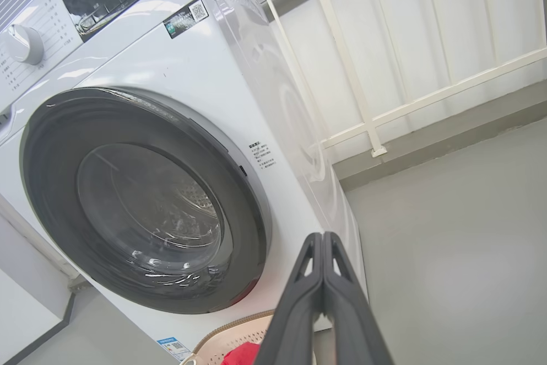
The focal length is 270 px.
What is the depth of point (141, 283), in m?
0.576
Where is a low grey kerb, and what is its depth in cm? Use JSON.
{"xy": [485, 125], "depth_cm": 105.3}
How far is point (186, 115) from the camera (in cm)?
40.1
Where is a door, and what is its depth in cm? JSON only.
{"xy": [49, 180], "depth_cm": 47.0}
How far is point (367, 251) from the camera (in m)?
0.821
